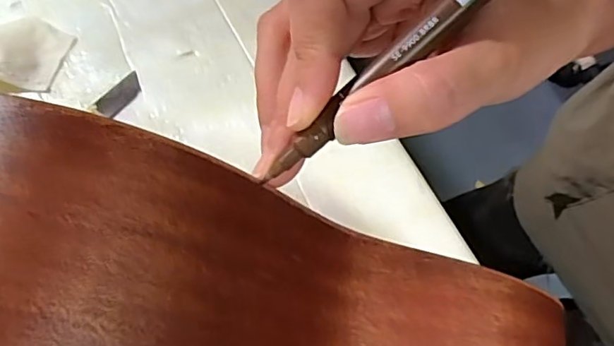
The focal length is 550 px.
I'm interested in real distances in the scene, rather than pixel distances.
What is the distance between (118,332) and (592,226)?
484 millimetres

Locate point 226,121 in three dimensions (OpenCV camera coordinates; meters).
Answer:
(-0.057, -0.036, 0.383)

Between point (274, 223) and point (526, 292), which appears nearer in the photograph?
point (274, 223)

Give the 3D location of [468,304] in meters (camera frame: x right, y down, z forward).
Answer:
(0.057, 0.046, 0.192)

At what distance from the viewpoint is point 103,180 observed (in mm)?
137

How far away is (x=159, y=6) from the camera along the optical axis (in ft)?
1.41

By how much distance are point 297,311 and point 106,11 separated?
1.115ft

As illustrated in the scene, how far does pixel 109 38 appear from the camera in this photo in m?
0.41

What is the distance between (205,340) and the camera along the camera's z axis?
0.14m

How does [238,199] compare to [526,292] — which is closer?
[238,199]

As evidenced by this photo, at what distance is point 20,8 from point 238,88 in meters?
0.19

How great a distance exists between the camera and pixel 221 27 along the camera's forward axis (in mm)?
419

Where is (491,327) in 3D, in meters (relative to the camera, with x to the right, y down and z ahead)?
(0.064, 0.054, 0.190)

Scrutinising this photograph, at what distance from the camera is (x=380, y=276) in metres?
0.19

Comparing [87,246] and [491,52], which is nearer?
[87,246]

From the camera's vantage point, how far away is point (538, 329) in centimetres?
19.7

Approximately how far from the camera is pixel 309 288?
177 mm

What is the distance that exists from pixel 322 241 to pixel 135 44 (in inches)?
11.41

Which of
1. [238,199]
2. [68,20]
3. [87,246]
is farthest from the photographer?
[68,20]

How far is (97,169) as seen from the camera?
5.41 inches

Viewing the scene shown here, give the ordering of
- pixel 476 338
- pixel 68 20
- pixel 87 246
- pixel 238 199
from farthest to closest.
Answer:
pixel 68 20, pixel 476 338, pixel 238 199, pixel 87 246

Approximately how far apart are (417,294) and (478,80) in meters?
0.08
